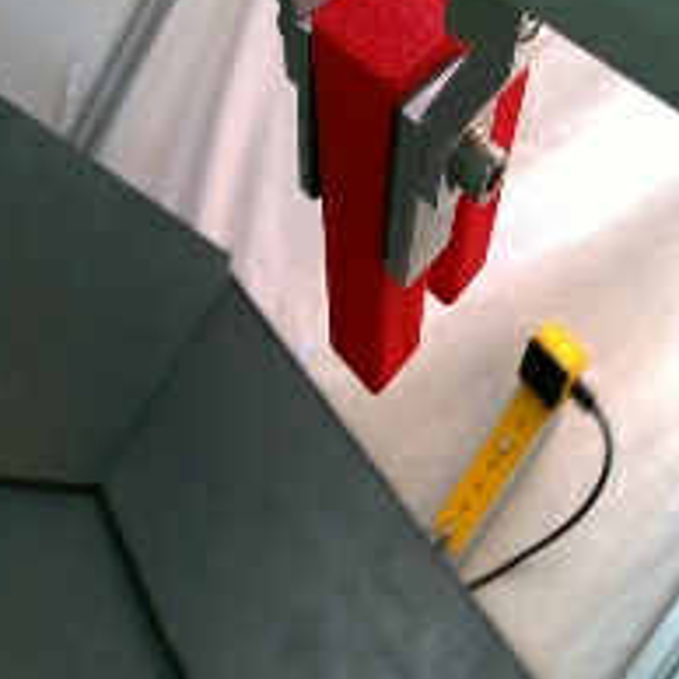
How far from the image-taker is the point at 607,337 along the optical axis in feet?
1.711

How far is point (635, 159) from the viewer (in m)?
0.546

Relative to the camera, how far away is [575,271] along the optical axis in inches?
21.43

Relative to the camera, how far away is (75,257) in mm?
441

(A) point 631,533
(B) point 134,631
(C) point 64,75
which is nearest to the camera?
(B) point 134,631

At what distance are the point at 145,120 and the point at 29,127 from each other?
1.628 ft

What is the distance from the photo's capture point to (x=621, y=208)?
54.0cm

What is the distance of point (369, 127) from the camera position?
0.119 meters

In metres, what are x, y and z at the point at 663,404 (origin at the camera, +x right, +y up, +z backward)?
(0.291, -0.044, -0.492)

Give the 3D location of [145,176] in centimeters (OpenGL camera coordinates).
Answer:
(-30.7, 19.3, -85.4)

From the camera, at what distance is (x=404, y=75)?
0.363 ft

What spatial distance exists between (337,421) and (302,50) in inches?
16.27

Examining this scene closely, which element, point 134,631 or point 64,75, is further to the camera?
point 64,75

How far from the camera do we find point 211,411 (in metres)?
0.508

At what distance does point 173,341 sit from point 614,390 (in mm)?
421

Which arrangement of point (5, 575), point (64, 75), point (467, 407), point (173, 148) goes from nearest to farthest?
point (5, 575) < point (467, 407) < point (173, 148) < point (64, 75)

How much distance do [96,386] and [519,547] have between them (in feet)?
1.311

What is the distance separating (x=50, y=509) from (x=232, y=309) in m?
0.233

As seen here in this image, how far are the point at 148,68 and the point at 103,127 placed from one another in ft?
0.353

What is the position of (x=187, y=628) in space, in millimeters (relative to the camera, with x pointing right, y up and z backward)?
(-111, -158, -401)

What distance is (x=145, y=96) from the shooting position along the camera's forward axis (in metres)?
0.891

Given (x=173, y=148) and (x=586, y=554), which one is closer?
(x=586, y=554)
